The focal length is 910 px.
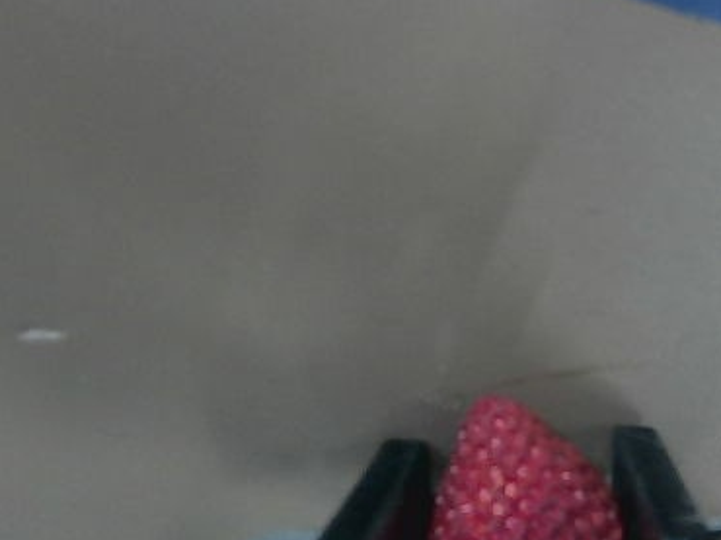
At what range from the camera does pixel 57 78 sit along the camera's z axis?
4.39 inches

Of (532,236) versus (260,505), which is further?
(260,505)

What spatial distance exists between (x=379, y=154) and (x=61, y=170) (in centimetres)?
4.0

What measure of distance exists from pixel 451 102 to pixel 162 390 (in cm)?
6.1

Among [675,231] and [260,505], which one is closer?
[675,231]

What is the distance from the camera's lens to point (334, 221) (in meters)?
0.123

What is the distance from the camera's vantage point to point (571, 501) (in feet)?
0.428

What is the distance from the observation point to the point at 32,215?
121 mm

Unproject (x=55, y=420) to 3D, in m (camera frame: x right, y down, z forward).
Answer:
(-0.045, 0.022, 0.140)

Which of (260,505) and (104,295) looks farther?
(260,505)

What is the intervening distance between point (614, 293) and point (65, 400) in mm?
82

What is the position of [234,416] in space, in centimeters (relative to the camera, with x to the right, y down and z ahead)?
(-1.9, 2.2, 14.1)

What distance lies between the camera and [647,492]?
0.127 m

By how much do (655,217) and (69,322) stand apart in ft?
0.271

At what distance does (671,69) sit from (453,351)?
5.1 cm

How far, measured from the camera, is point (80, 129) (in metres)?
0.115

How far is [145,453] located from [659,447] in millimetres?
80

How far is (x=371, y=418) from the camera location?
14.2 cm

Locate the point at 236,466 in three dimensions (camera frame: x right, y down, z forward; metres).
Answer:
(-0.019, 0.031, 0.146)

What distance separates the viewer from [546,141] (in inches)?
4.62

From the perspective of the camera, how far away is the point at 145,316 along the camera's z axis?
0.427ft
